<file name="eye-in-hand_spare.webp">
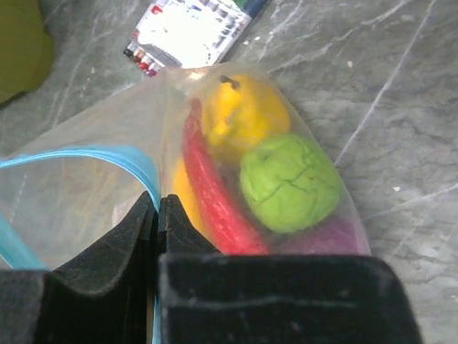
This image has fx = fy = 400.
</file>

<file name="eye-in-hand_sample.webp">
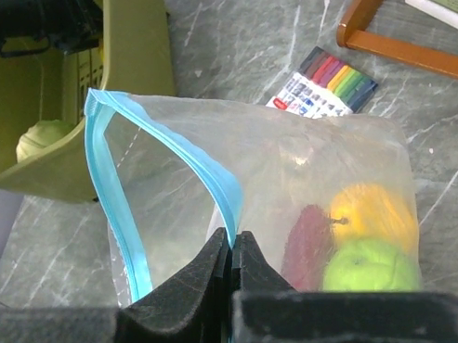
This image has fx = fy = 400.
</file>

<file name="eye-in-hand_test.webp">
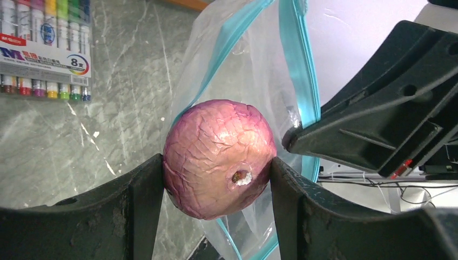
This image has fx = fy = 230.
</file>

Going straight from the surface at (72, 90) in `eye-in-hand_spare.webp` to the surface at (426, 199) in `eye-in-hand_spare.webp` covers 36 cm.
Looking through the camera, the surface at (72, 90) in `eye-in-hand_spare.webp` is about 43 cm away.
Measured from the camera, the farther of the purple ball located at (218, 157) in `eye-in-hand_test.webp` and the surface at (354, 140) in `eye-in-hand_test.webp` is the surface at (354, 140) in `eye-in-hand_test.webp`.
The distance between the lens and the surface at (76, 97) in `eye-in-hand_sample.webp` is 73 cm.
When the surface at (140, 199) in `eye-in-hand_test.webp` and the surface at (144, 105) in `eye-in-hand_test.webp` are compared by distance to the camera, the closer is the surface at (140, 199) in `eye-in-hand_test.webp`.
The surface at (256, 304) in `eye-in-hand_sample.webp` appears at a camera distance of 3 cm.
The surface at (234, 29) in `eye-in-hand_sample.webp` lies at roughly 60 cm from the camera.
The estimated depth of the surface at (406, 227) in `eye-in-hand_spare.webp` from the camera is 33 cm.
